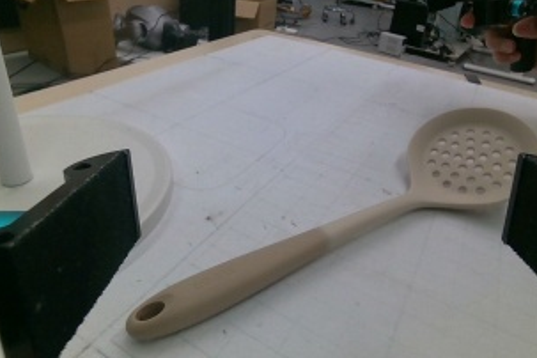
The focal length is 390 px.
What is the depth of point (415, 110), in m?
0.496
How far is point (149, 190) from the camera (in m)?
0.277
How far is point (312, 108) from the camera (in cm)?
46.8
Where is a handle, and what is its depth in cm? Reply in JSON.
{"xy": [194, 300], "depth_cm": 19.5}
